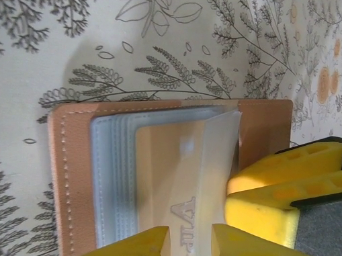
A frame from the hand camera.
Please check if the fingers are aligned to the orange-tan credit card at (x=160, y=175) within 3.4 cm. Yep.
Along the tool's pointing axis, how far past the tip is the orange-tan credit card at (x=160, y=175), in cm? 2.0 cm.
